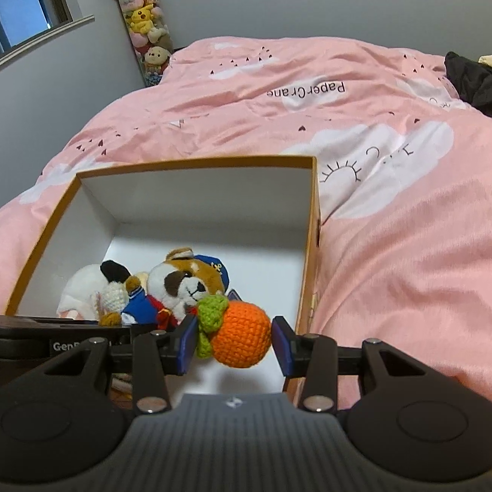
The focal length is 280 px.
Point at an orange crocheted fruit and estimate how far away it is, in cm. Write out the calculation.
Position in the image: (241, 342)
Edges: (228, 365), (258, 307)
Span in pixels = sqrt((258 - 228)**2 + (365 - 307)**2) = 65 px
True span ~ 3.3 cm
Depth = focal length * true span / span in pixels = 280 * 3.3 / 65 = 14.2 cm
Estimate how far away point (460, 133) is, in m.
0.224
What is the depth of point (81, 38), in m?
1.088
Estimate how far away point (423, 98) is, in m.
0.503
